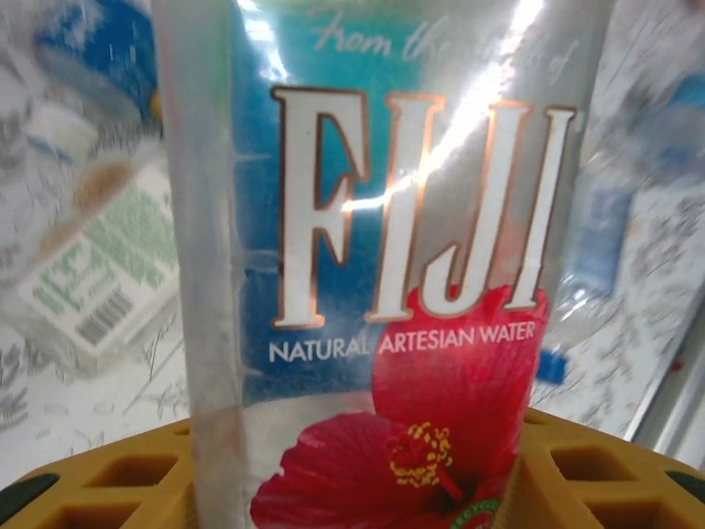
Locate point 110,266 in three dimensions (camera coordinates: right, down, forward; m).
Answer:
(-0.124, 0.001, 0.225)

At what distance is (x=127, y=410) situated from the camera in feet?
0.827

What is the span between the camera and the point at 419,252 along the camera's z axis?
48 mm

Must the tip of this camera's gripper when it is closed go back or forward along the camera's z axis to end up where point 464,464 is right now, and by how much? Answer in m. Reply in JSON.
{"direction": "back", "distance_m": 0.037}

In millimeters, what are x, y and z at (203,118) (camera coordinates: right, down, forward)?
(-14, -15, 43)

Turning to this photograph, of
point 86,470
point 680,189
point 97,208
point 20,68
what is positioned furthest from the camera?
point 680,189

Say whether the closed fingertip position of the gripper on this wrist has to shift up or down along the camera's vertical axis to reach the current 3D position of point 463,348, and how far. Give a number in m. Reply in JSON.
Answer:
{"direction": "up", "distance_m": 0.025}

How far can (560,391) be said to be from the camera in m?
0.308

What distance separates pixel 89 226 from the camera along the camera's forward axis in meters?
0.228

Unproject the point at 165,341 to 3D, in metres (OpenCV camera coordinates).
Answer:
(-0.111, 0.046, 0.263)

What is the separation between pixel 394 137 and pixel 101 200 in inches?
10.89

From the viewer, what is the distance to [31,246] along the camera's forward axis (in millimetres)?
257

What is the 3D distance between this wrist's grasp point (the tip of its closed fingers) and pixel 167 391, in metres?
0.202

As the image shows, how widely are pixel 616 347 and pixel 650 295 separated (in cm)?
5.4

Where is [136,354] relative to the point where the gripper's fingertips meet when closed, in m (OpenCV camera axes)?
(-0.129, 0.019, 0.165)

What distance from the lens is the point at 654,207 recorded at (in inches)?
13.92

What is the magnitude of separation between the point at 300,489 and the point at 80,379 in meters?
0.252

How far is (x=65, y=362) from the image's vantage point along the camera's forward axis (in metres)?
0.249

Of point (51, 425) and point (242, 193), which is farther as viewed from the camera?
point (51, 425)

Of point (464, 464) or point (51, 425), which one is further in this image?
point (51, 425)

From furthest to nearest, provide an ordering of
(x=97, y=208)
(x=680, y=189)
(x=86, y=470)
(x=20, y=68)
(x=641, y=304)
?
1. (x=680, y=189)
2. (x=641, y=304)
3. (x=20, y=68)
4. (x=97, y=208)
5. (x=86, y=470)

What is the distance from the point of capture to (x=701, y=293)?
13.70 inches

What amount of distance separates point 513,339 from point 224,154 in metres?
0.041

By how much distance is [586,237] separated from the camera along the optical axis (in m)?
0.273

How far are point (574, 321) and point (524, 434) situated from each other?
225mm

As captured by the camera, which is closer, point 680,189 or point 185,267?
point 185,267
